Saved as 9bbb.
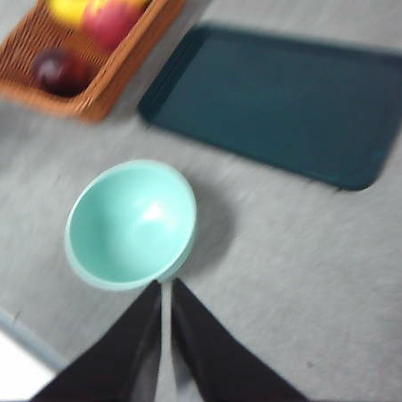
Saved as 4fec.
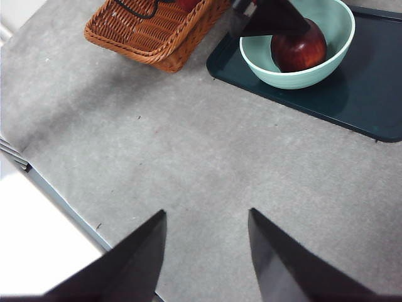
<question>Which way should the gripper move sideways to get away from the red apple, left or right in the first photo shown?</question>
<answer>right</answer>
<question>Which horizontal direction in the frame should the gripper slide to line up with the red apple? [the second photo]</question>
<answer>right</answer>
